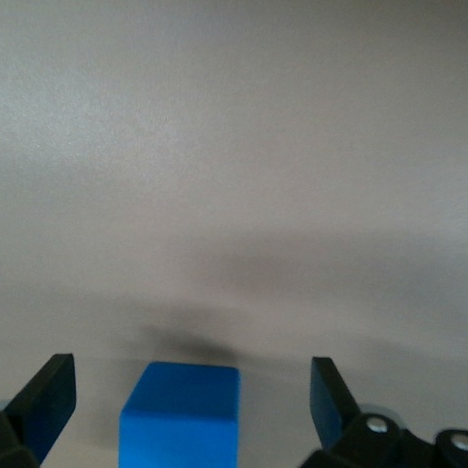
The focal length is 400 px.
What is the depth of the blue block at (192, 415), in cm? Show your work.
Actual size ~ 4.7 cm
Edges: (120, 415), (238, 415)
Size in the image = 238 - 120 = 118 px
Depth = focal length * actual size / size in the image = 400 * 4.7 / 118 = 15.9 cm
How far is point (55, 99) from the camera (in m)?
0.203
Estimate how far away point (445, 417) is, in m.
0.204
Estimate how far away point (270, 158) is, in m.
0.199
